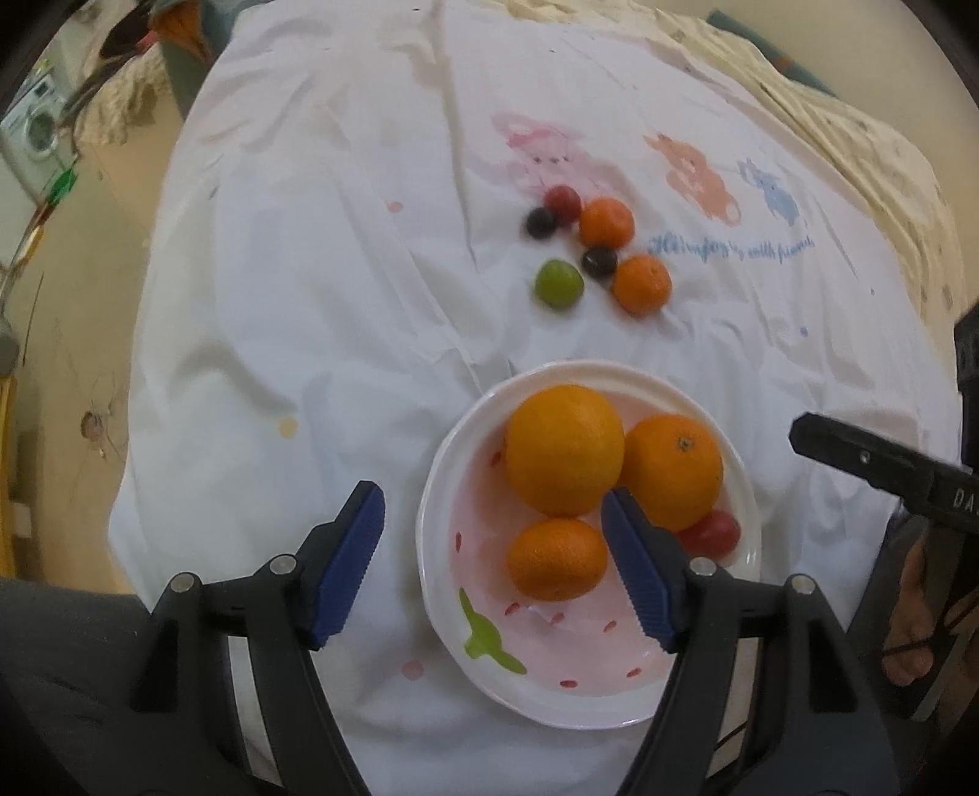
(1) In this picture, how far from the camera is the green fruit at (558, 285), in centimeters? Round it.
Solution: The green fruit at (558, 285) has a depth from the camera of 23 cm.
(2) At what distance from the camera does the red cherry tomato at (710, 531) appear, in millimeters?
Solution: The red cherry tomato at (710, 531) has a depth from the camera of 172 mm.
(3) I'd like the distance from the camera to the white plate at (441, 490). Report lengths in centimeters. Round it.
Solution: The depth of the white plate at (441, 490) is 16 cm.
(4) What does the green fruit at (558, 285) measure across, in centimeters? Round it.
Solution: The real width of the green fruit at (558, 285) is roughly 3 cm.
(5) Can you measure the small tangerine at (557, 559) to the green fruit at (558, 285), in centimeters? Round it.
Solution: The small tangerine at (557, 559) and the green fruit at (558, 285) are 16 cm apart.
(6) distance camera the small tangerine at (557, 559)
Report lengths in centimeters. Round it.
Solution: From the lens, the small tangerine at (557, 559) is about 15 cm away.
